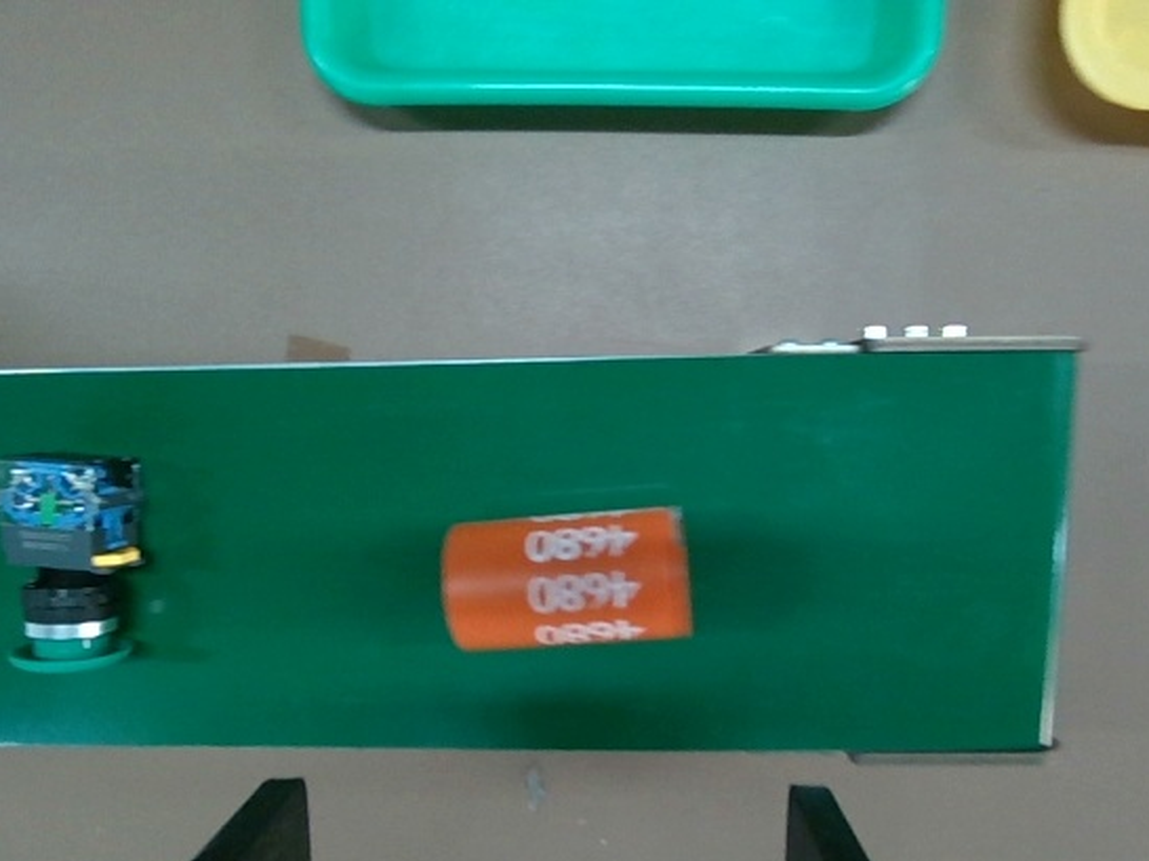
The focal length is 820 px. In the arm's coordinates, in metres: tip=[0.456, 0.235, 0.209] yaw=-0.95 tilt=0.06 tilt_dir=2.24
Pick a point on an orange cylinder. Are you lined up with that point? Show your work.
Orange cylinder: at (569, 579)
Spot straight below the gripper: (593, 647)
Gap right in the picture ≈ -0.008 m
Gap up in the picture ≈ 0.024 m
Picture right, in the arm's axes = (cos(yaw), sin(yaw)) = (cos(-0.95), sin(-0.95)) = (0.582, -0.813)
Picture up, in the arm's axes = (-sin(yaw), cos(yaw)) = (0.813, 0.582)
Move = gap right × picture right + gap up × picture up = -0.008 × (0.582, -0.813) + 0.024 × (0.813, 0.582) = (0.015, 0.020) m
Target = tip + move = (0.456, 0.235) + (0.015, 0.020) = (0.471, 0.255) m
Distance to move = √(0.015² + 0.020²) = 0.025 m
Lined up (within 0.02 m)? 0.025 ≥ 0.02, so no
